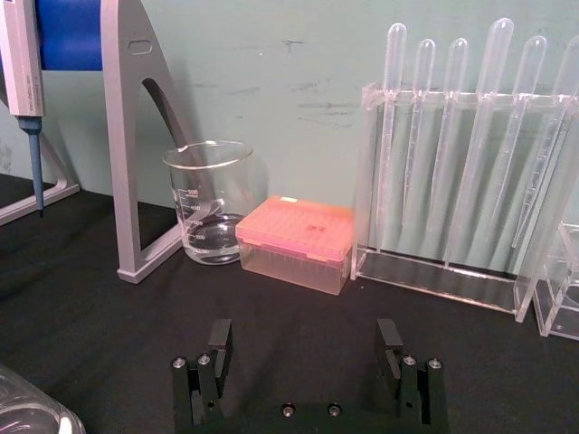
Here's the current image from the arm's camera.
- the spot at pixel [457, 66] camera range (inches): 11.6
- dist the spot at pixel [305, 223] to the spot at pixel [558, 149] (inches): 8.9
- camera-to-spot at pixel [485, 211] distance (inches): 13.4
- the spot at pixel [549, 137] ↔ the spot at pixel [457, 66] distance (inches): 3.7
